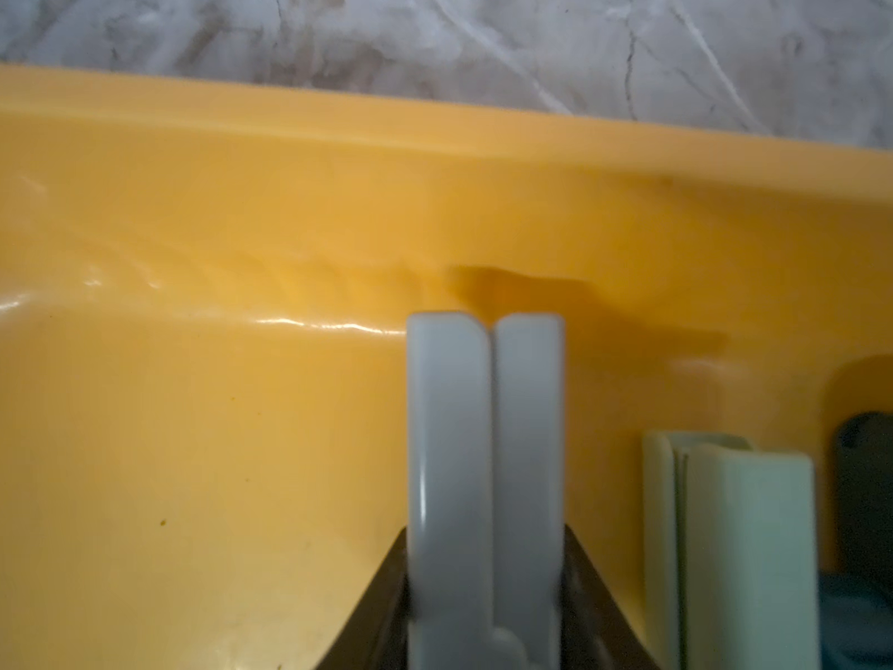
(1) If a tool must reach the grey pliers seen at [483, 435] from the side not facing the mint-green pliers seen at [741, 551], is that right or left, from the camera's view?
[1] right
[2] left
Solution: [2] left
(2) If someone behind the camera can't find the grey pliers seen at [483, 435], should I say check to the left or right of the mint-green pliers seen at [741, 551]?
[1] left
[2] right
Solution: [1] left
